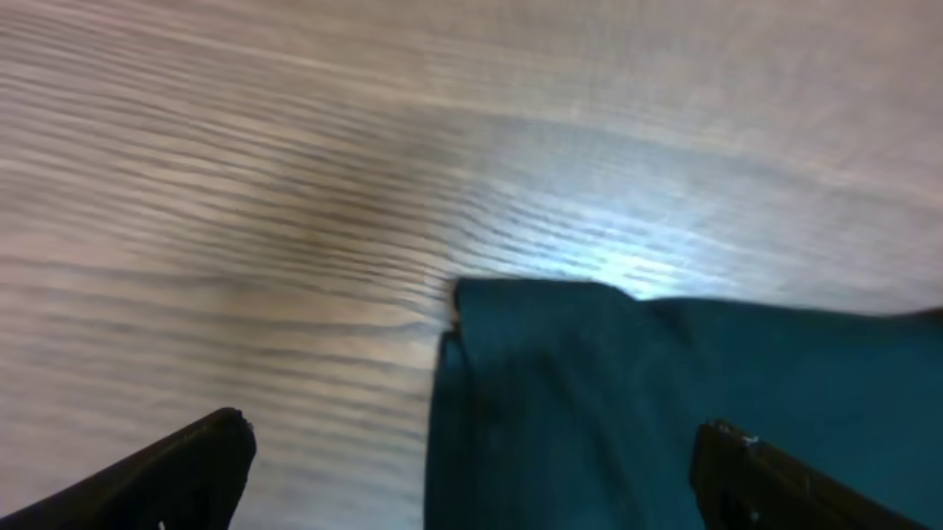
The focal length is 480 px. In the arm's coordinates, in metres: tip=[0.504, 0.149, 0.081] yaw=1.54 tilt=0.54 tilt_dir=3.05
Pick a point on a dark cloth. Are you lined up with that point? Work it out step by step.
Dark cloth: at (587, 374)
Where the gripper would land: (461, 376)
Gap right in the image: about 0.046 m
Gap up in the image: about 0.000 m
Image right, in the arm's axes = (cos(yaw), sin(yaw)) = (cos(1.54), sin(1.54)) = (0.031, 1.000)
Image up, in the arm's axes = (-sin(yaw), cos(yaw)) = (-1.000, 0.031)
Move = gap right * image right + gap up * image up = 0.046 * (0.031, 1.000) + 0.000 * (-1.000, 0.031) = (0.001, 0.046) m
Goal = tip + move = (0.504, 0.149) + (0.001, 0.046) = (0.505, 0.195) m
Distance to move = sqrt(0.001^2 + 0.046^2) = 0.046 m
Lined up (within 0.02 m)? 0.046 >= 0.02, so no
